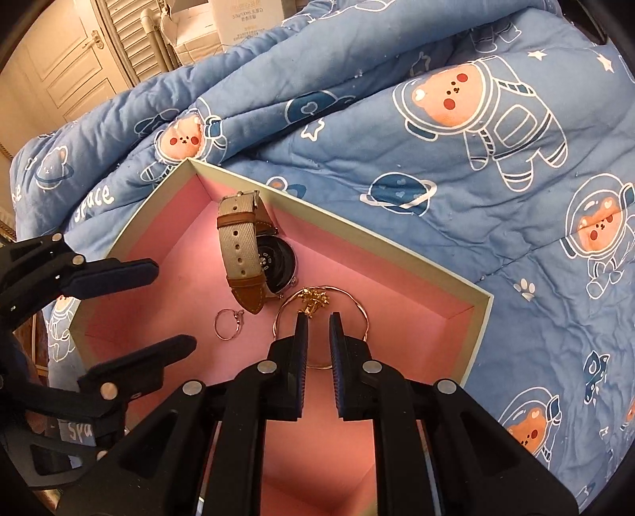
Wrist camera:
Query: Give me the range from the camera to the spot at (347, 163). Tell me briefly.
Result: The spot at (347, 163) sits 16.9 centimeters from the camera.
Query: What's the z-distance of the spot at (300, 152) from the camera? Use a full sentence.
Result: The camera is separated from the spot at (300, 152) by 17.7 centimeters.
Query: Does the spot at (353, 394) lie beyond 13 centimeters of the camera? Write 1 for yes and 0 for no.
Result: 0
Query: The spot at (240, 309) vs the spot at (242, 416): is the first one nearer the camera? Write 1 for yes and 0 for no.
Result: 0
Query: Give me the range from the camera to the spot at (519, 281). Use a full sentence.
Result: From the lens, the spot at (519, 281) is about 13.1 centimeters away.
Query: Depth estimate for the spot at (124, 251), please. Tell me briefly.
Result: The depth at the spot at (124, 251) is 12.2 centimeters.
